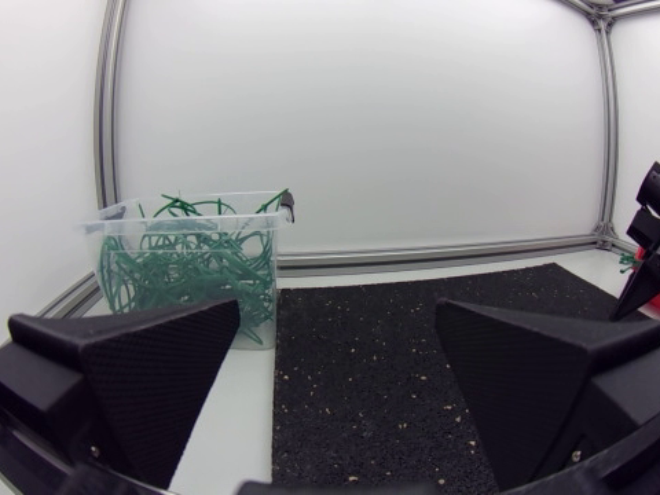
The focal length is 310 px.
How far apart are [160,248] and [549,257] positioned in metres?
0.84

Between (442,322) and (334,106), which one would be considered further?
(334,106)

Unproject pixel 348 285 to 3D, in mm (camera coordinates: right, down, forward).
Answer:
(34, 70, 573)

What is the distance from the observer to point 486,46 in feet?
1.79

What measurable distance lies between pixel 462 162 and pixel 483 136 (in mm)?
84

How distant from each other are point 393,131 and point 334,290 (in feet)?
1.11

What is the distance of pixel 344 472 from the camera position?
7.73 inches

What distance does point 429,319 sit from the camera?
1.373ft

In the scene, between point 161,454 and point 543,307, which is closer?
point 161,454

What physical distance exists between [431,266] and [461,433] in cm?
44.7

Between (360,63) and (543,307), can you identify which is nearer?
(543,307)

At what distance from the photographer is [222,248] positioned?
0.32 metres

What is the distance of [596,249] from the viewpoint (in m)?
0.70

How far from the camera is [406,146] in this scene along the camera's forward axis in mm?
603

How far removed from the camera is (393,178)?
0.62m

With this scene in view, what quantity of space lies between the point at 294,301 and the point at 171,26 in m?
0.60

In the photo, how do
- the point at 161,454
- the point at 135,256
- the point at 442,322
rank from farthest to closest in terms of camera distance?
the point at 135,256, the point at 442,322, the point at 161,454

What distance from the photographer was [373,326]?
40.8cm

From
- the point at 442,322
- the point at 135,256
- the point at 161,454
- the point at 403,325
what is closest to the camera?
the point at 161,454

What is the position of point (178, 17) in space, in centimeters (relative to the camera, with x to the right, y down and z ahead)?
(-32.2, -46.9, 45.9)

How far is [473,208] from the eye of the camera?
66.2 cm

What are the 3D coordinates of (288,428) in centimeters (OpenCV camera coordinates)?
(-3.7, 16.1, 24.2)

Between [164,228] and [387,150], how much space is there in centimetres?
45.8
